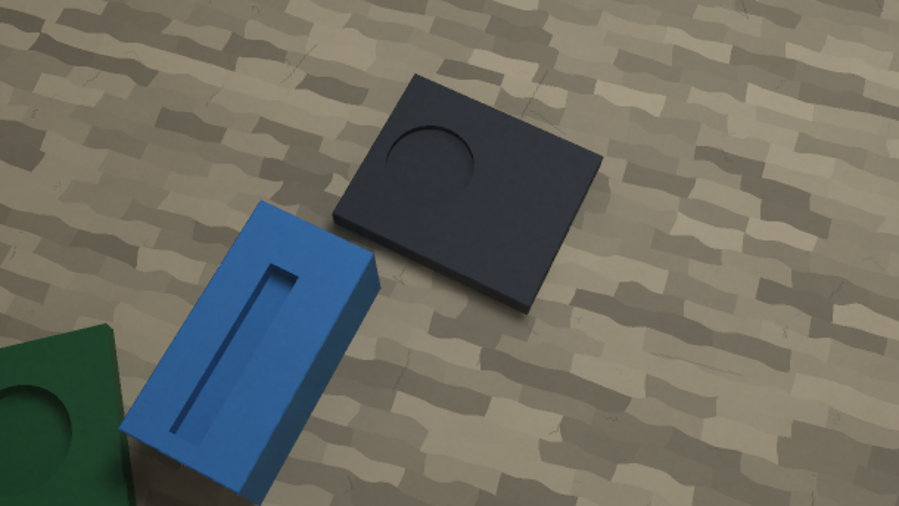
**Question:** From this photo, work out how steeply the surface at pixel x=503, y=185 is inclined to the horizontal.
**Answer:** about 0°

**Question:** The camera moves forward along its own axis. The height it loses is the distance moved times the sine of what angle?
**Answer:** about 70°

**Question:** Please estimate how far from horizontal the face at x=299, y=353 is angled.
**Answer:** about 0°

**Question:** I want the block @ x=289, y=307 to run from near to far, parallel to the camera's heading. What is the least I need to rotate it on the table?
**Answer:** about 26°

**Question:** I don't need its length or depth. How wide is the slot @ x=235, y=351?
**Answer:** about 0.011 meters

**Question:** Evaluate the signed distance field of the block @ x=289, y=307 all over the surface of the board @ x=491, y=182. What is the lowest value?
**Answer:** about 0.015 meters

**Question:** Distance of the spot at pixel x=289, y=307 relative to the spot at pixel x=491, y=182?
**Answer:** about 0.095 meters

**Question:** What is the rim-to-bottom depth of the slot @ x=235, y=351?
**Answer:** about 0.007 meters

